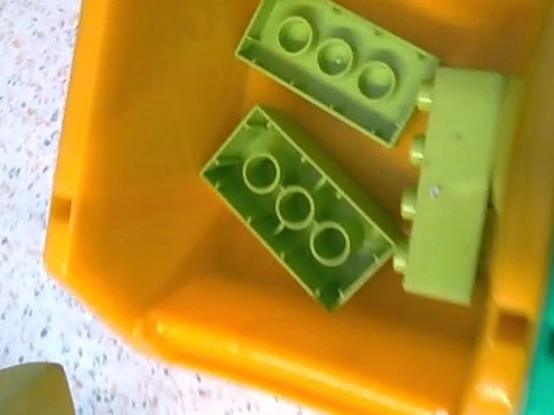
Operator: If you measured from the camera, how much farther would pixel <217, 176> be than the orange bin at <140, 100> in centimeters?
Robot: About 3.5 cm.
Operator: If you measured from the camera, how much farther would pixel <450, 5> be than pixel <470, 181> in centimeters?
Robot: About 2.8 cm.
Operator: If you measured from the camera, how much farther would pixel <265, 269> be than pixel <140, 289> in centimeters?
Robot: About 3.1 cm.
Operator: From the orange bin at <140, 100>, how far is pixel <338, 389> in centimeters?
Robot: About 9.7 cm.
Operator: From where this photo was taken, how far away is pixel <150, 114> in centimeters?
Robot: About 17.4 cm.
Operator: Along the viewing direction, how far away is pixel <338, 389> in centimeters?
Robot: About 17.4 cm.
